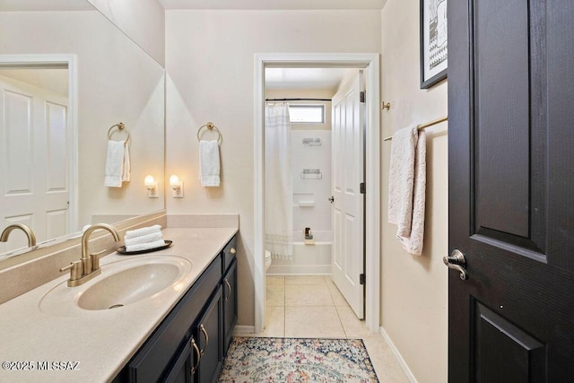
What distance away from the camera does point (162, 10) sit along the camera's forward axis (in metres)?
1.80

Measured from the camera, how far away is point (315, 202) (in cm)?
344

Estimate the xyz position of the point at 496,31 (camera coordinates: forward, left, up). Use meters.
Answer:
(0.67, -0.58, 0.44)

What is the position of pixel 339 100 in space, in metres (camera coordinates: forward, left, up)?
(2.51, -0.55, 0.95)

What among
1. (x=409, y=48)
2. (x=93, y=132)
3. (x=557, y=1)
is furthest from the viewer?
(x=409, y=48)

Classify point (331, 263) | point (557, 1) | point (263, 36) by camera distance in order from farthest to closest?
point (331, 263), point (263, 36), point (557, 1)

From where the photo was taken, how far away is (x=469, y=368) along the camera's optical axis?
767mm

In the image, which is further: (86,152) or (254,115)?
(254,115)

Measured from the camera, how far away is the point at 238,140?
6.06 feet

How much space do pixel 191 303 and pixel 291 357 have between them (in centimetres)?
103

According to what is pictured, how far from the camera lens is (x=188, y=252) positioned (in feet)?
4.14

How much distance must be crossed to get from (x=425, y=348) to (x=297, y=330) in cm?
93

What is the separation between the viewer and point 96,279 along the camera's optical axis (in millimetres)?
958

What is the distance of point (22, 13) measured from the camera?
87 centimetres

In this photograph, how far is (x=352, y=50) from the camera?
182cm

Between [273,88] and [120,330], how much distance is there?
323 centimetres

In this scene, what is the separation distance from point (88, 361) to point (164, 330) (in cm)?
22

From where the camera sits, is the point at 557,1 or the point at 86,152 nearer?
the point at 557,1

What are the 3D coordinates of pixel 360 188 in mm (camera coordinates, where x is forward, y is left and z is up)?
(1991, -607, 22)

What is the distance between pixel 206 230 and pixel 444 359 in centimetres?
158

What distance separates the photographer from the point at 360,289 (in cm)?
202

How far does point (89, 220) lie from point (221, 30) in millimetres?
1577

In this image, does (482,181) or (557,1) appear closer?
(557,1)
